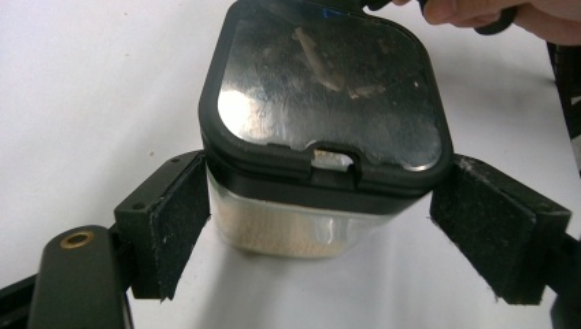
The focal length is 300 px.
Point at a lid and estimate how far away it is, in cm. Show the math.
Pixel: (319, 99)
Edges: (208, 78), (441, 111)
Apparent size = √((441 − 208)² + (111 − 78)²) = 235 px
Actual size ≈ 6.7 cm
Depth = focal length × actual size ÷ apparent size = 300 × 6.7 ÷ 235 = 8.6 cm
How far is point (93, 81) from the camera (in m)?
0.18
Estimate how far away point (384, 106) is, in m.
0.09
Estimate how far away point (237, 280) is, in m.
0.14
